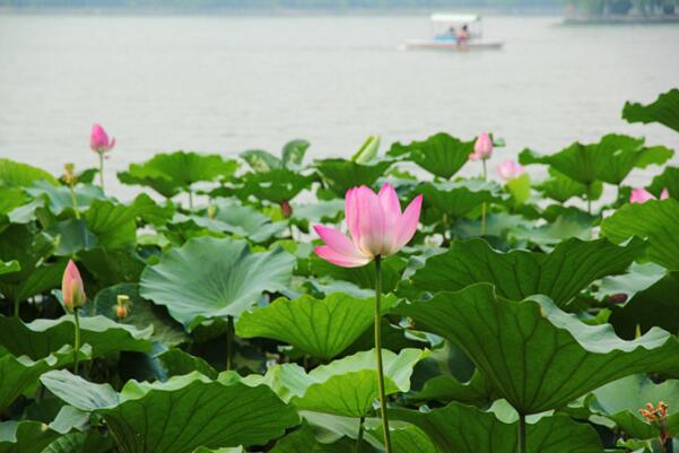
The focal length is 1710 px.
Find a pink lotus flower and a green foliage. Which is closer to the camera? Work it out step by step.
Pink lotus flower: pixel (370, 227), depth ≈ 284.8 cm
Green foliage: pixel (214, 279), depth ≈ 387.6 cm
Depths: 284.8 < 387.6
Closer: pink lotus flower
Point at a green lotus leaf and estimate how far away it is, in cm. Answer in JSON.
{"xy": [523, 268], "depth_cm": 329.0}
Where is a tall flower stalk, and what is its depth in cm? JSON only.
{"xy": [74, 303], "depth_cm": 324.5}
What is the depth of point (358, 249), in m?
2.87
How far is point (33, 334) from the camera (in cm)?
348.4
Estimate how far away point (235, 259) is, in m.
3.91
